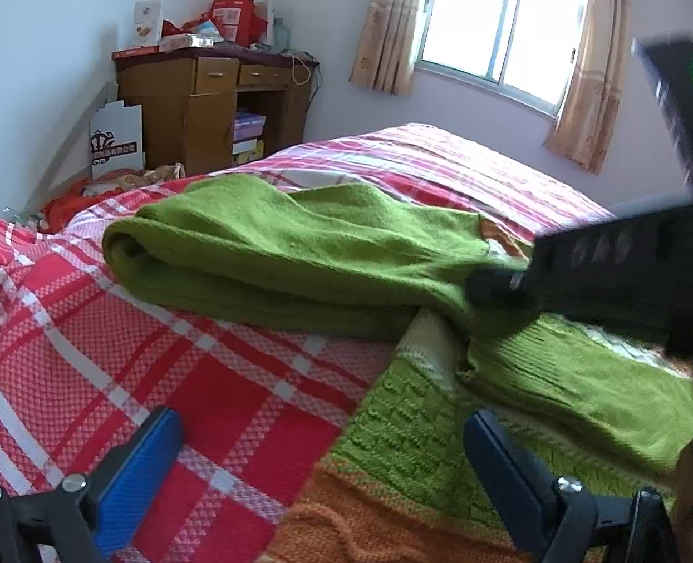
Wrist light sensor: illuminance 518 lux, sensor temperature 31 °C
**Could you estimate how far point x=180, y=242 is from the camera? No need to be exact. Answer in a sentence.**
It's 12 cm away.

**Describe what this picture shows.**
A gripper is over a green and orange knitted garment lying on a bed with a red and white plaid cover, with a wooden desk and a curtained window in the background.

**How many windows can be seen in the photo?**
One

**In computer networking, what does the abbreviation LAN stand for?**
Local area network

**Need depth of the bed at x=51, y=337 from the camera. No need to be exact. Answer in a sentence.**
Its depth is about 10 cm.

**Camera distance of point x=568, y=90? No need to be exact. Answer in a sentence.**
It's roughly 143 cm from the lens.

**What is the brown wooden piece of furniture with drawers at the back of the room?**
A desk

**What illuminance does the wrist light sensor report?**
518 lux

